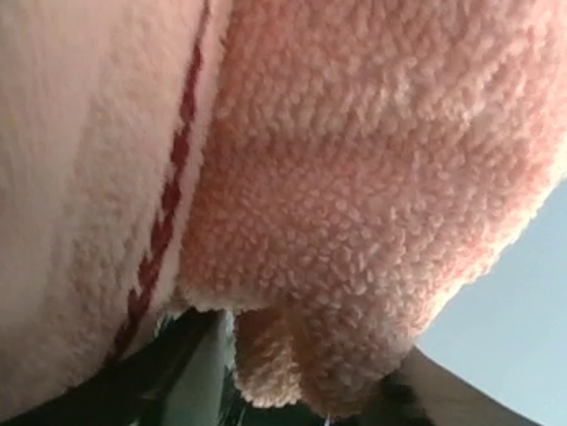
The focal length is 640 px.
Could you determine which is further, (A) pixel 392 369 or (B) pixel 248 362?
(B) pixel 248 362

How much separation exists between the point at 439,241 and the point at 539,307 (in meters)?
0.697

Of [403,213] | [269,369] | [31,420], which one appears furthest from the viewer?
[269,369]

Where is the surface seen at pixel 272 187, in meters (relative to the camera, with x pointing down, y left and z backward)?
(-0.004, 0.002, -0.106)

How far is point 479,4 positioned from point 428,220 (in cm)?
3.3

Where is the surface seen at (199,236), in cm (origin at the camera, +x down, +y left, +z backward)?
(0.4, 1.5, -11.1)

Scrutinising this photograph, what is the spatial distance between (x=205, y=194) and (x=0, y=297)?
3.7 cm

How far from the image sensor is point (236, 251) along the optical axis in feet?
0.357

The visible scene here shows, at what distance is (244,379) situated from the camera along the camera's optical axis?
0.442 ft

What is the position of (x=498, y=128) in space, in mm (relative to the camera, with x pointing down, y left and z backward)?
(-13, -32, -96)

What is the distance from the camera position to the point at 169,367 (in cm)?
10.1

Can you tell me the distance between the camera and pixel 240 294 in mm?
113

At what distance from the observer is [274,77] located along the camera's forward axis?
0.322 feet

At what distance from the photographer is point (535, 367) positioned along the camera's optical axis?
735 mm

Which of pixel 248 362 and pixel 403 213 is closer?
pixel 403 213

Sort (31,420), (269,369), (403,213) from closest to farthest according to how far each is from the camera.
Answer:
(31,420), (403,213), (269,369)

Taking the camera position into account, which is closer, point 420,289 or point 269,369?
point 420,289

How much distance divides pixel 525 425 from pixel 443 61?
5.1cm

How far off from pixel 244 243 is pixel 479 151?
0.133 ft

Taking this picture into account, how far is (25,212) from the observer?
0.274ft

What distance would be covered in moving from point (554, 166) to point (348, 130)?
3.3 cm

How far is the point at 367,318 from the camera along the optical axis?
10.5 cm

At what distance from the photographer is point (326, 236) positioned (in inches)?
4.05
